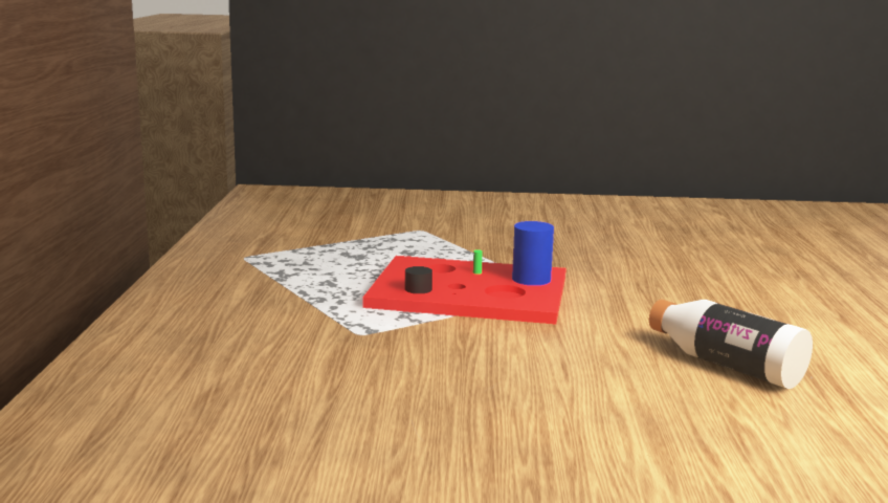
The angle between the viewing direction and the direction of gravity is 73°.
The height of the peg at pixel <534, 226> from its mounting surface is 5.9cm.
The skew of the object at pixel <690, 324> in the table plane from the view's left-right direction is 47°.
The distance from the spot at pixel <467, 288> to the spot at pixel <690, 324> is 24.8cm.
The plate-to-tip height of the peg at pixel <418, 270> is 2.1cm.
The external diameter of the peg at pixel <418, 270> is 2.9cm.
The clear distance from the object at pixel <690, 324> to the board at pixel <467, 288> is 9.3cm.
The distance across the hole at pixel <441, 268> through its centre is 3.2cm.
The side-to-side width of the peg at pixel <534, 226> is 4.2cm.
